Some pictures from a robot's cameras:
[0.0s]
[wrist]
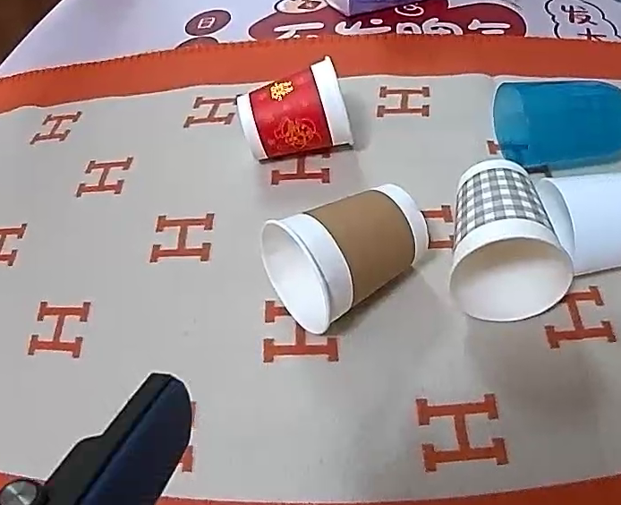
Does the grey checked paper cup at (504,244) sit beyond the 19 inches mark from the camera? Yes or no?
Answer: No
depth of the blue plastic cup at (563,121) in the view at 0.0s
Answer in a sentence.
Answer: The camera sees the blue plastic cup at (563,121) in the view at 0.0s at a depth of 14.2 inches.
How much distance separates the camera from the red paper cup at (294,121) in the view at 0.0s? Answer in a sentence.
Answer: The distance between the camera and the red paper cup at (294,121) in the view at 0.0s comes out to 15.7 inches.
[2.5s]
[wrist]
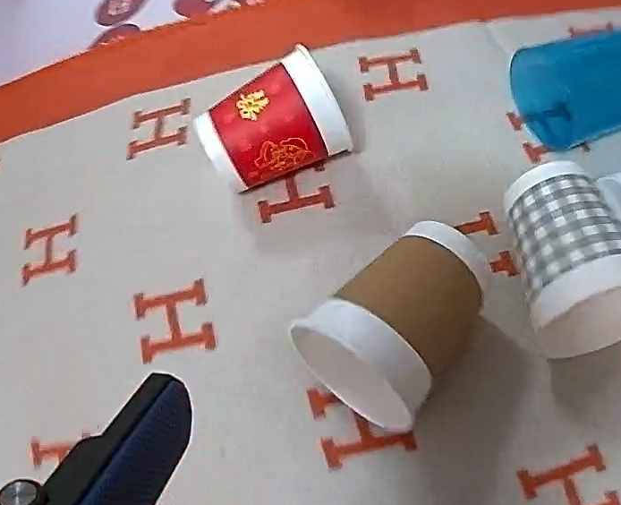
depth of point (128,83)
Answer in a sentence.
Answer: Along the camera's viewing axis, point (128,83) is 16.3 inches out.
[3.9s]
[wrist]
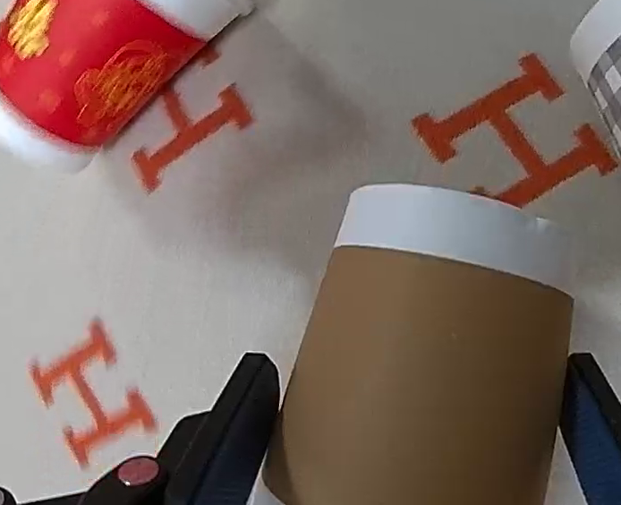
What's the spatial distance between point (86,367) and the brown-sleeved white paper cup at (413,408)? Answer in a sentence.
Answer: Point (86,367) and the brown-sleeved white paper cup at (413,408) sit about 5.7 inches from each other.
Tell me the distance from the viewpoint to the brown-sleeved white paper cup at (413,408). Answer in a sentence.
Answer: In this image, the depth of the brown-sleeved white paper cup at (413,408) is roughly 3.5 inches.
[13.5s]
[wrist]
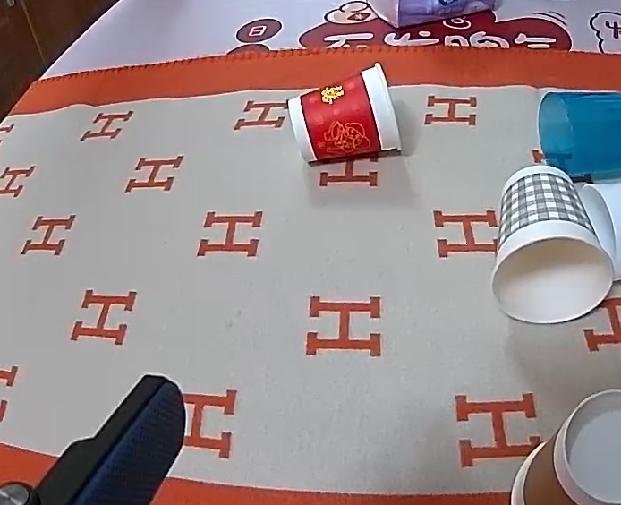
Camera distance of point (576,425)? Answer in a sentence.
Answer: The depth at point (576,425) is 7.7 inches.
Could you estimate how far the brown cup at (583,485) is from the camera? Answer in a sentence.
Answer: Seen from the camera, the brown cup at (583,485) lies at a depth of 7.1 inches.
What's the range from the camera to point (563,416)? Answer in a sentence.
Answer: The distance between the camera and point (563,416) comes out to 10.9 inches.
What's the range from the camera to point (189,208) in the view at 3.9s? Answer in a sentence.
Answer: The estimated depth of point (189,208) in the view at 3.9s from the camera is 7.1 inches.
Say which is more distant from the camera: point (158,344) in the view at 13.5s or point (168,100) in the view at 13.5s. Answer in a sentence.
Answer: Of point (158,344) in the view at 13.5s and point (168,100) in the view at 13.5s, the one with the larger depth is point (168,100) in the view at 13.5s.
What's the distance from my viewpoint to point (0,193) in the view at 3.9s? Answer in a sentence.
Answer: Along the camera's viewing axis, point (0,193) in the view at 3.9s is 8.1 inches out.
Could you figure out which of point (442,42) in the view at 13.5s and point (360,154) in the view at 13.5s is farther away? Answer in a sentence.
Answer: Given point (442,42) in the view at 13.5s and point (360,154) in the view at 13.5s, the farther one from the lens is point (442,42) in the view at 13.5s.
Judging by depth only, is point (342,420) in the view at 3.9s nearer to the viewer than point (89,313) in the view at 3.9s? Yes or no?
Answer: Yes
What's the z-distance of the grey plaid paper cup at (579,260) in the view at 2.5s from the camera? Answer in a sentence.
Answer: The grey plaid paper cup at (579,260) in the view at 2.5s is at a depth of 8.9 inches.
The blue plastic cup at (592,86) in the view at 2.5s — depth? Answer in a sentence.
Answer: Measured from the camera, the blue plastic cup at (592,86) in the view at 2.5s is 11.1 inches away.
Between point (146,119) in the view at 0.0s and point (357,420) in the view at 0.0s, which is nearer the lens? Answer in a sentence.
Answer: Between point (357,420) in the view at 0.0s and point (146,119) in the view at 0.0s, the one more in the foreground is point (357,420) in the view at 0.0s.
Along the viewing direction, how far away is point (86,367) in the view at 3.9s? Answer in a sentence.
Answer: The image puts point (86,367) in the view at 3.9s at a depth of 7.5 inches.
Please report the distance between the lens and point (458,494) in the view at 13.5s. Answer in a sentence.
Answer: Measured from the camera, point (458,494) in the view at 13.5s is 10.3 inches away.
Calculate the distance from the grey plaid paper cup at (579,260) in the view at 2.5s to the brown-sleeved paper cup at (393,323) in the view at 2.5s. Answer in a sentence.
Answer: The grey plaid paper cup at (579,260) in the view at 2.5s and the brown-sleeved paper cup at (393,323) in the view at 2.5s are 3.5 inches apart.
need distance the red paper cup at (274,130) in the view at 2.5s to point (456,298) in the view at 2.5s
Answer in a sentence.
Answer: Between the red paper cup at (274,130) in the view at 2.5s and point (456,298) in the view at 2.5s, the distance is 5.4 inches.
